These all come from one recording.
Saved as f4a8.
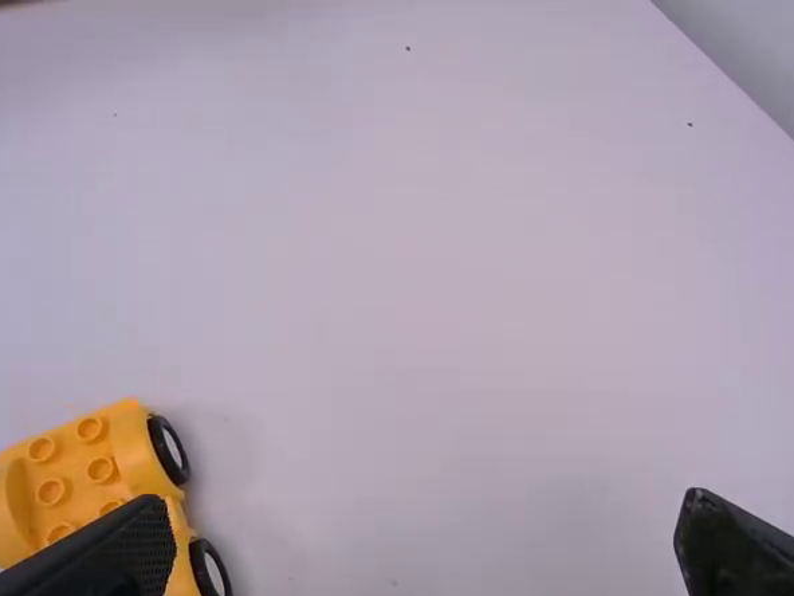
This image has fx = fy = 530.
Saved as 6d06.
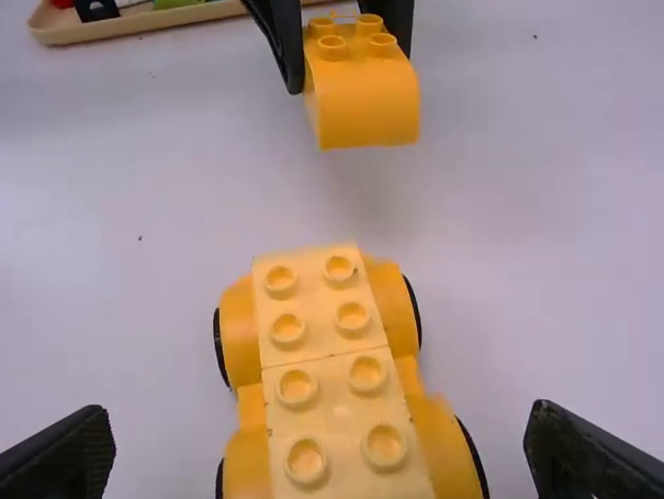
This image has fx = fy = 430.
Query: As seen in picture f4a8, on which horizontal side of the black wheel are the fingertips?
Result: right
